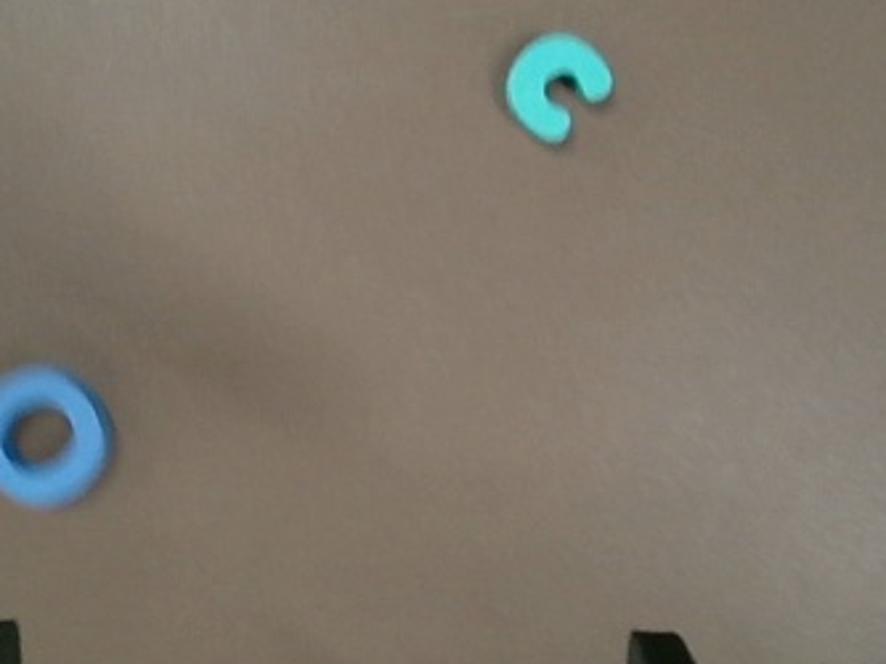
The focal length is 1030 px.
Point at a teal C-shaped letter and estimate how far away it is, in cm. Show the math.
Location: (555, 88)
Edges: (518, 120), (593, 45)
Span in the image = sqrt((593 - 518)^2 + (120 - 45)^2) = 106 px
True span: about 2.6 cm
Distance = focal length * true span / span in the image = 1030 * 2.6 / 106 = 25.3 cm
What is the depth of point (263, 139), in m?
0.261
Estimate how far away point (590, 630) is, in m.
0.267
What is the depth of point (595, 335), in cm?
26.4
